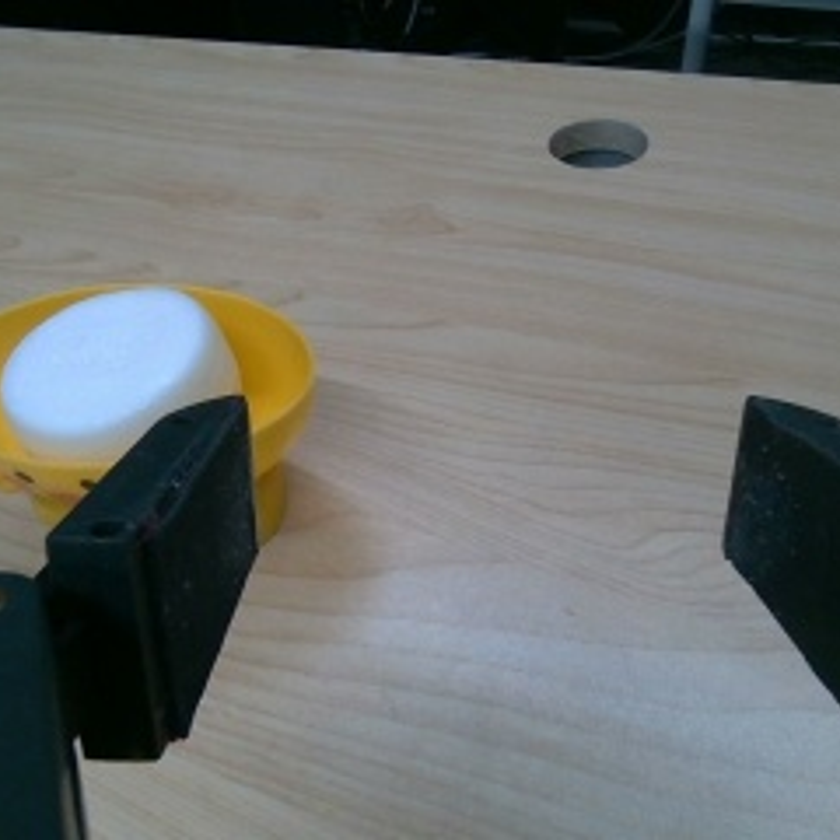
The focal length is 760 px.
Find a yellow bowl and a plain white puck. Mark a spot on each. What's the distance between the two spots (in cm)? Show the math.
Yellow bowl: pixel (274, 355), depth: about 23.5 cm
Plain white puck: pixel (124, 358), depth: about 21.5 cm
Difference across the image: about 3.9 cm
Depth difference = 23.5 - 21.5 = 2.0 cm
Straight-line distance = sqrt(difference across the image^2 + depth difference^2) = sqrt(3.9^2 + 2.0^2) = 4.4 cm
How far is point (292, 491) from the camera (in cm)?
25.6
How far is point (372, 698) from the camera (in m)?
0.206
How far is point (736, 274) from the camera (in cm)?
30.8
